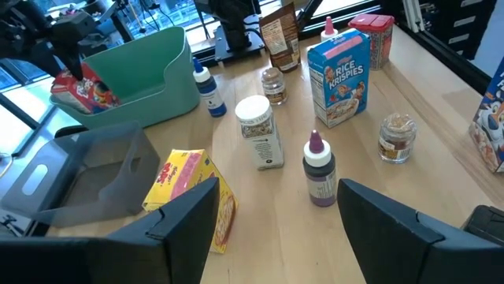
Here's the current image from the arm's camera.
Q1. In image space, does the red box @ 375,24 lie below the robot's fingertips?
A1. no

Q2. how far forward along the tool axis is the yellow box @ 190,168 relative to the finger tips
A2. about 138 millimetres

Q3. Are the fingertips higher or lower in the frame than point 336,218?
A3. higher

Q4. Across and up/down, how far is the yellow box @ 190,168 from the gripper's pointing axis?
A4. left 76 millimetres, down 55 millimetres

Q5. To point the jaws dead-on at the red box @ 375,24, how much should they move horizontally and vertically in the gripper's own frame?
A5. right 192 millimetres, up 100 millimetres

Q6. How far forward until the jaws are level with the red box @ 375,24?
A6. about 374 millimetres

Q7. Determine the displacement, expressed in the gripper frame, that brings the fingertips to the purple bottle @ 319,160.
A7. right 56 millimetres, down 50 millimetres, forward 145 millimetres

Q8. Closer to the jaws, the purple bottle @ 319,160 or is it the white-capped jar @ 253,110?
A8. the purple bottle

